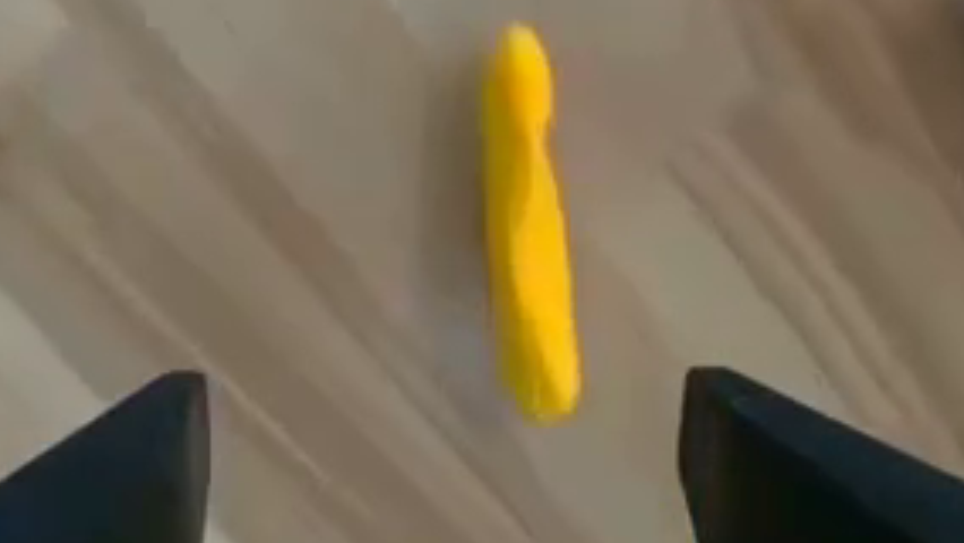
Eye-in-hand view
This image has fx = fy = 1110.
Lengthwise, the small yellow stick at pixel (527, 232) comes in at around 0.068 metres.
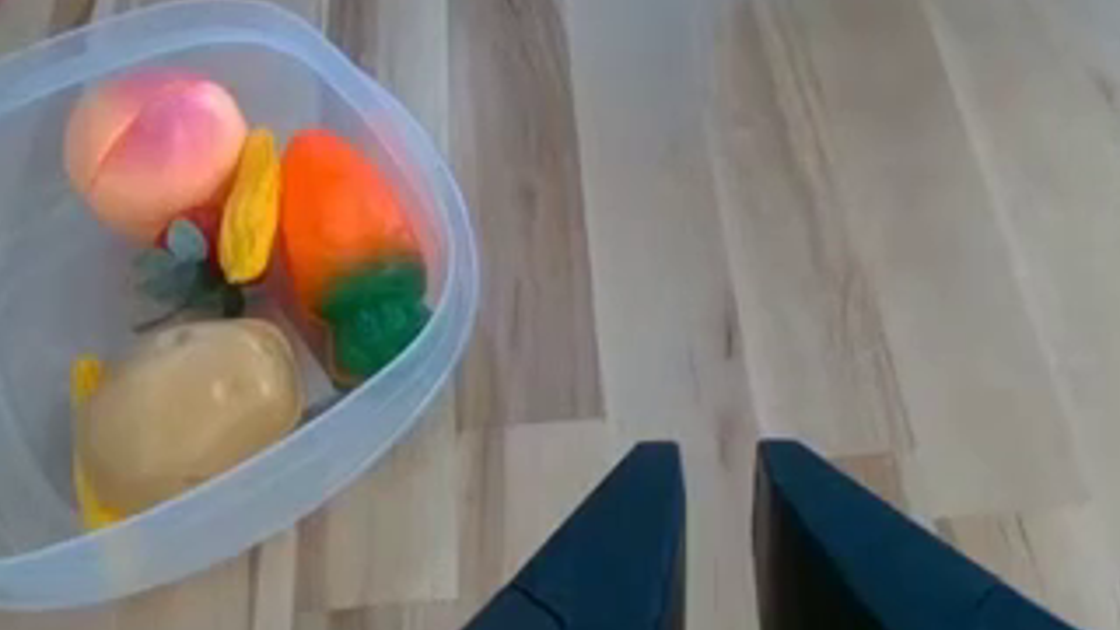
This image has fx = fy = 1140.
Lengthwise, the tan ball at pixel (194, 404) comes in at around 0.058 metres.
